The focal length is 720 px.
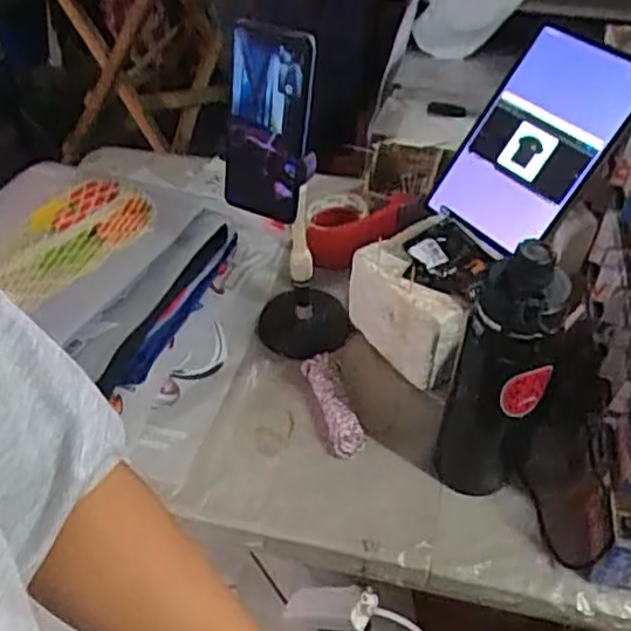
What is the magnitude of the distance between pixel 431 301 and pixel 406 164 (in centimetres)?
36.7

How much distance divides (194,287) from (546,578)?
0.501 metres

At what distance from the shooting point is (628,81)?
0.850 metres

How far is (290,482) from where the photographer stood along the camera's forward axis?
73.3cm

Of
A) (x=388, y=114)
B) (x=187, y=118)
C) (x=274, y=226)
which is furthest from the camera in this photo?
(x=187, y=118)

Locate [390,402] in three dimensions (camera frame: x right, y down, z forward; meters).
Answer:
(0.083, 0.096, 0.803)

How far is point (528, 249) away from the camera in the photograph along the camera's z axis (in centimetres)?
55.6

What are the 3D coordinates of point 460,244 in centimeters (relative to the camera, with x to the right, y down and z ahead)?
(16.2, -8.0, 81.5)

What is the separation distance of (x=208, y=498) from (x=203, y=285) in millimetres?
272

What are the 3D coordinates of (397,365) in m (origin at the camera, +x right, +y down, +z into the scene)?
(0.094, 0.058, 0.837)

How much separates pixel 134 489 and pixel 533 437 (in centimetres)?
46.0

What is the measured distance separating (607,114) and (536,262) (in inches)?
18.75

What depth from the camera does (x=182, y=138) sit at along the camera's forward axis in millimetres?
2395

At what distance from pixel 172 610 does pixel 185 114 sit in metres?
2.215

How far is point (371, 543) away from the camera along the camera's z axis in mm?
683

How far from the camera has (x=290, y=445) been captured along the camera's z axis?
0.762 metres

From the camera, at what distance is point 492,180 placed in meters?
0.854

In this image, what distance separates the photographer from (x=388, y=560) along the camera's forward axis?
0.676m

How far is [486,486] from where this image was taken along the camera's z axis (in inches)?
28.63

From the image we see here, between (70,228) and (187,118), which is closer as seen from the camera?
(70,228)

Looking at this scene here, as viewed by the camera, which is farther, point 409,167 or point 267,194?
point 409,167

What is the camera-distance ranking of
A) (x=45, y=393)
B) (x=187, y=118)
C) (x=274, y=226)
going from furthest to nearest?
(x=187, y=118) → (x=274, y=226) → (x=45, y=393)

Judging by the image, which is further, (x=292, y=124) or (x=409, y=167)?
(x=409, y=167)
